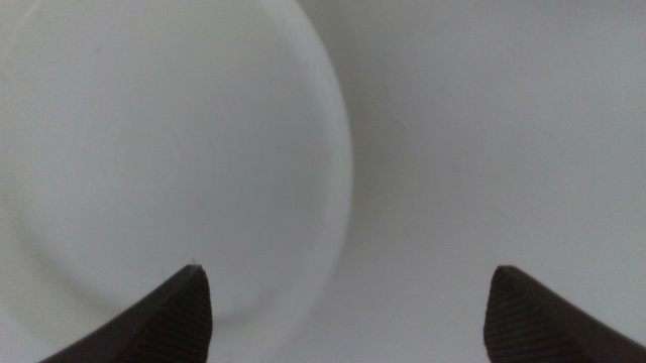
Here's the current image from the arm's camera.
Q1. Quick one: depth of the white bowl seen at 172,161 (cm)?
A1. 19.5 centimeters.

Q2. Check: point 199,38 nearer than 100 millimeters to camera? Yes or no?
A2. No.

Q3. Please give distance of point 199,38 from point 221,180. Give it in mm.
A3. 59 millimeters.

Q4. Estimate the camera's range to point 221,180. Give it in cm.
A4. 19.2 centimeters.

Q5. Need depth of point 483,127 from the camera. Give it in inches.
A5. 6.8 inches.

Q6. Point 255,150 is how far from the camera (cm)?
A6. 18.8 centimeters.

